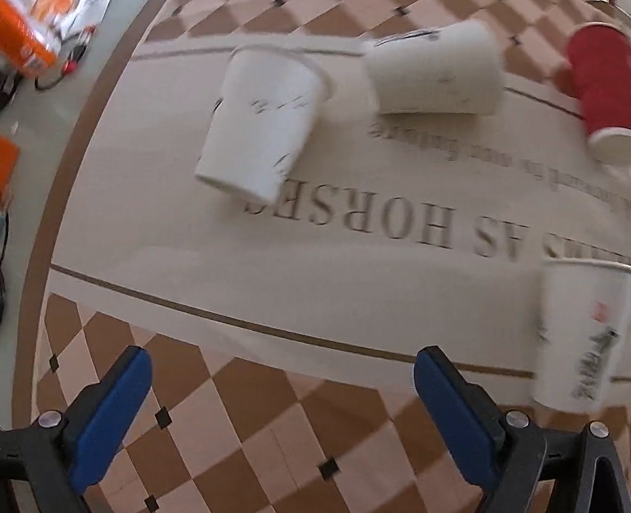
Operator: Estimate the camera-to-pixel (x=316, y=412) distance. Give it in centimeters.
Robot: 20.2 cm
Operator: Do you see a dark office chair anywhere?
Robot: no
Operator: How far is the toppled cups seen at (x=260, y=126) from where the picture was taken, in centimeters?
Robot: 17.8 cm
